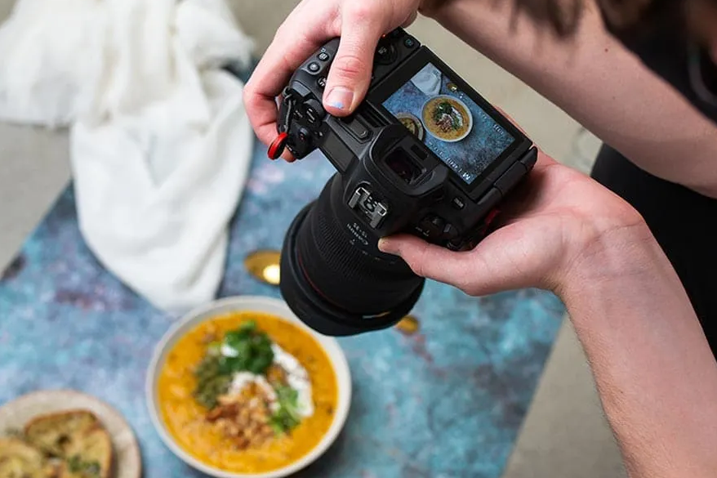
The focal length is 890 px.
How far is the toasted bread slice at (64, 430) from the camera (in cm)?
110.4
